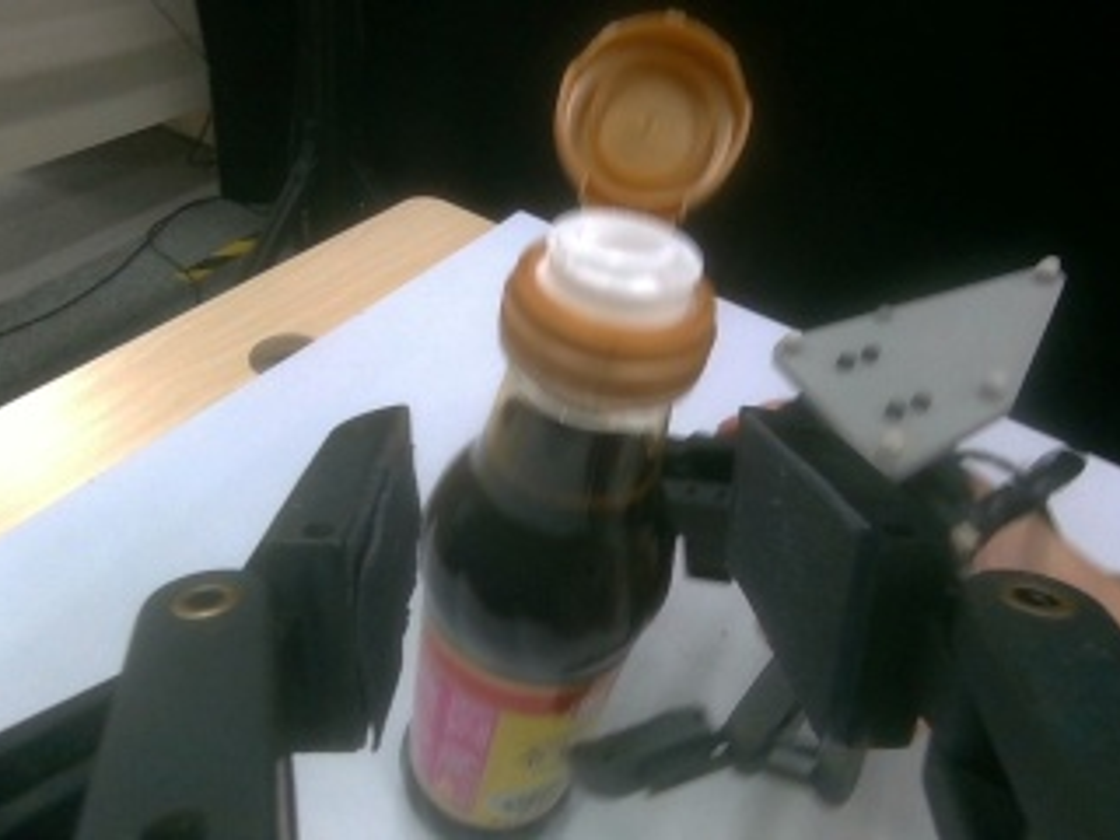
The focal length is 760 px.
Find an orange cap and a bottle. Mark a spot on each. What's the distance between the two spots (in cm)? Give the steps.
Orange cap: at (652, 117), depth ≈ 15.5 cm
Bottle: at (547, 544), depth ≈ 16.7 cm
Gap in the image plane ≈ 9.2 cm
Depth gap = 16.7 − 15.5 = 1.2 cm
Total distance = √(gap in the image plane² + depth gap²) = √(9.2² + 1.2²) = 9.3 cm
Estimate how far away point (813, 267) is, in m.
0.828
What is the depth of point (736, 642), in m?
0.360
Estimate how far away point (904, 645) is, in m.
0.071
